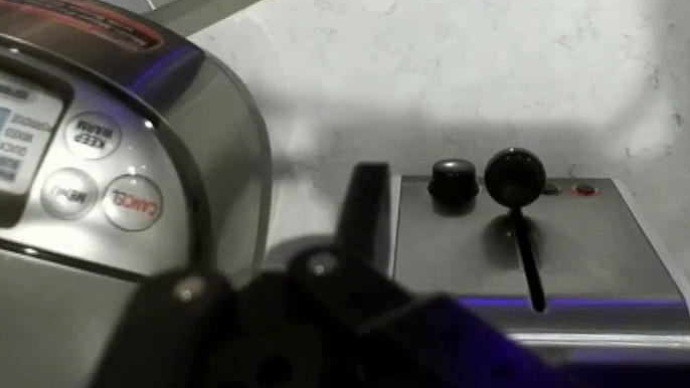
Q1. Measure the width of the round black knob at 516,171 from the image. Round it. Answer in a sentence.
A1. The real width of the round black knob at 516,171 is roughly 3 centimetres.

